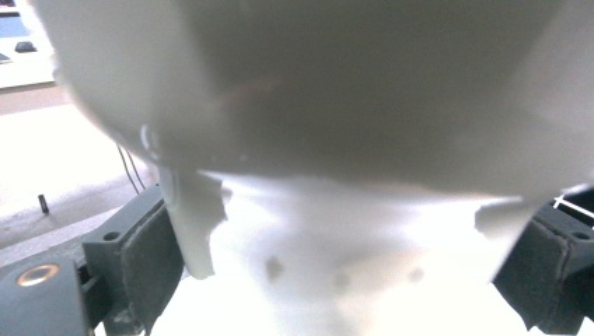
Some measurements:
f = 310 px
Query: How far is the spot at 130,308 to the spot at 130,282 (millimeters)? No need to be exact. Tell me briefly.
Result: Around 6 millimetres, point to point.
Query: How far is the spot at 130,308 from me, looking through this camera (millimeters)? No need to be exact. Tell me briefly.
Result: Around 68 millimetres.
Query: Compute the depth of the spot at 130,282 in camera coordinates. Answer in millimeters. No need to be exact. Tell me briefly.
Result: Maybe 67 millimetres.
